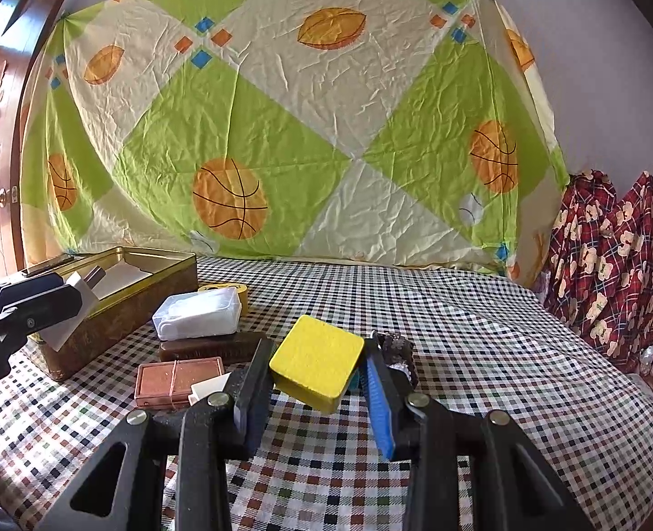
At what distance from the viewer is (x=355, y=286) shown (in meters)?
0.447

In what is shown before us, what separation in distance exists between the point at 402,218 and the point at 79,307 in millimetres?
512

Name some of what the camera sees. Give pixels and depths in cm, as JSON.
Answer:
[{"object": "dark brown bar", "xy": [208, 348], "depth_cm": 21.8}, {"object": "white plastic box", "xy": [199, 313], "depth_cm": 21.7}, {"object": "copper-coloured case", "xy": [176, 381], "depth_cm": 17.2}, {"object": "yellow block", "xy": [317, 362], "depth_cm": 9.9}]

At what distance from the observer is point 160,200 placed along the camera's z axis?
498mm

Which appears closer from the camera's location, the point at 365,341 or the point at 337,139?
the point at 365,341

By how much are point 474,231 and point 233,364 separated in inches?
20.37

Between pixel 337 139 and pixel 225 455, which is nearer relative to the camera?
pixel 225 455

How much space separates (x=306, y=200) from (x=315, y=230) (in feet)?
0.193

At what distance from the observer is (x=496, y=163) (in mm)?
483

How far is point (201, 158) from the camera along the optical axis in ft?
1.559

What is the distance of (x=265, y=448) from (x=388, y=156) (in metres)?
0.495

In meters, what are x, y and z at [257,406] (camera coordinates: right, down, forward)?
(-0.021, 0.044, 0.077)

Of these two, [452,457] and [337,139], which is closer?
[452,457]

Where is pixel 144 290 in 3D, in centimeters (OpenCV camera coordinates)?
(-21.3, 2.8, 27.6)

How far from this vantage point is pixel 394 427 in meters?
0.067

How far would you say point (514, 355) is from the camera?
253 millimetres

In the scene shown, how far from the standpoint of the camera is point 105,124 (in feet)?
1.407

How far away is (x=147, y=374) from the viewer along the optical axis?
172 mm
